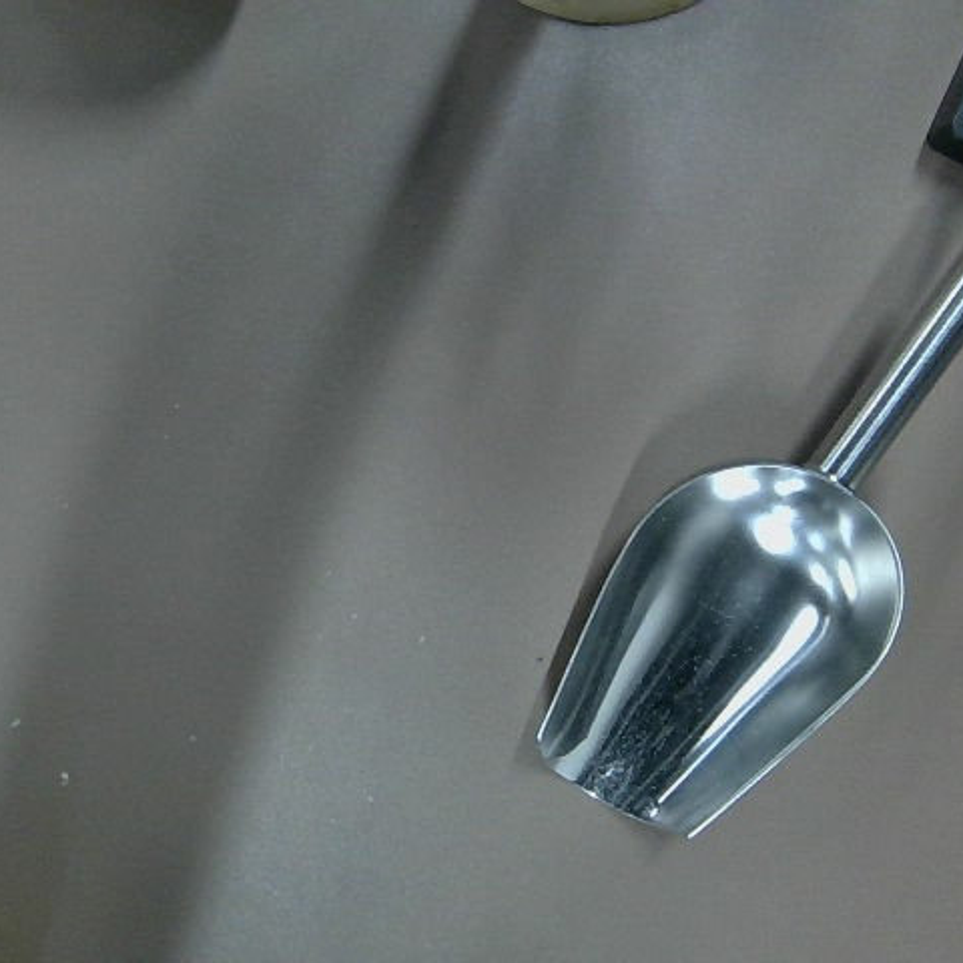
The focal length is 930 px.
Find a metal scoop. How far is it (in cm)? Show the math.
Pixel: (747, 610)
Edges: (745, 466), (896, 630)
Size in pixels = √((896 - 745)² + (630 - 466)²) = 223 px
Real size ≈ 7.7 cm
Distance = focal length · real size / size in pixels = 930 · 7.7 / 223 = 32.1 cm
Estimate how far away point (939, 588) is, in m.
0.36
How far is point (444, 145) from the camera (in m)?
0.34
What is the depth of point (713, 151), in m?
0.35
